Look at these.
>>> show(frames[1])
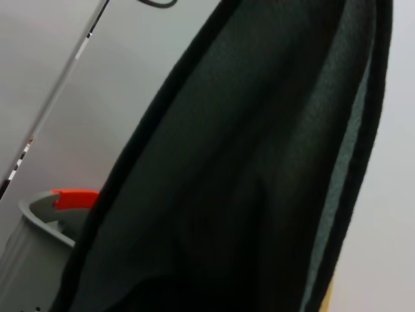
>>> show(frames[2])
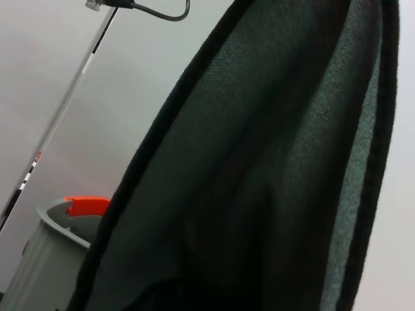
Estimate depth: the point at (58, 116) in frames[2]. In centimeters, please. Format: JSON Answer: {"result_cm": 57}
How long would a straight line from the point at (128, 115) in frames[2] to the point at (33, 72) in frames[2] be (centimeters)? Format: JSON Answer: {"result_cm": 14}
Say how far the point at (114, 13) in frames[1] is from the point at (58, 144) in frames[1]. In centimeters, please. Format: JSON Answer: {"result_cm": 20}
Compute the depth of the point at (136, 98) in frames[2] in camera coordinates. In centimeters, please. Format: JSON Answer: {"result_cm": 60}
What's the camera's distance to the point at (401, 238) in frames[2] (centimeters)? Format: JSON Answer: {"result_cm": 51}
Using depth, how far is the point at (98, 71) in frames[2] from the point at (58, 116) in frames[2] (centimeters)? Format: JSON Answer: {"result_cm": 9}
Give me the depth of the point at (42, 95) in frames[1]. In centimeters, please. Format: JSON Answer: {"result_cm": 55}
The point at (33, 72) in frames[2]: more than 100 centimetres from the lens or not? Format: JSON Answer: {"result": false}
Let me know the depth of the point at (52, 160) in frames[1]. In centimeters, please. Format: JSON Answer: {"result_cm": 56}
